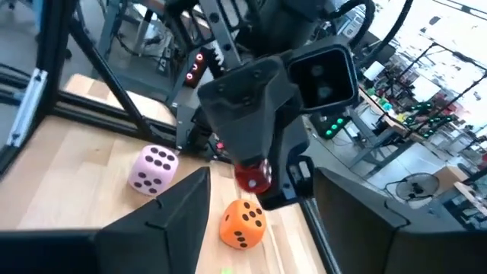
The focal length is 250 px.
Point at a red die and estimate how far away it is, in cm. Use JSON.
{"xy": [253, 176], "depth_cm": 12.7}
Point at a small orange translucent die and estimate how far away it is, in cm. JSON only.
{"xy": [244, 224], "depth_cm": 51.5}
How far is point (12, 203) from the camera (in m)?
0.39
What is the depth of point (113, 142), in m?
0.58
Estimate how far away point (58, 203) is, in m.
0.43
